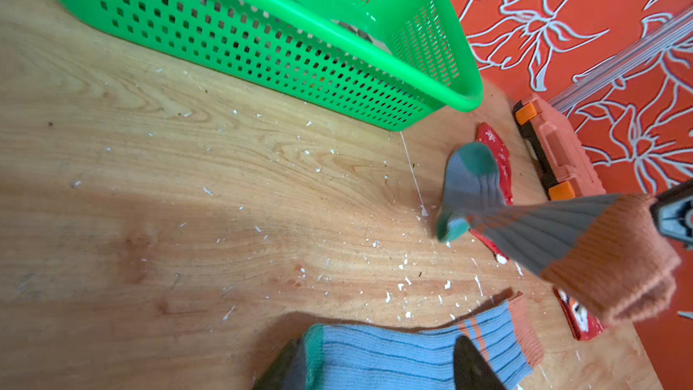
left or right to line up w/ the green basket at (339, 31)? Left, as far as I can tell.
I need the distance between the fingertips and the sock at (589, 244). Roughly is fine. Close to 13 centimetres.
Could you estimate how far the green basket is from the camera? Roughly is fine. It's 17 centimetres away.
In the robot's wrist image, does the tool tip move up or down to aim at the green basket? Move up in the image.
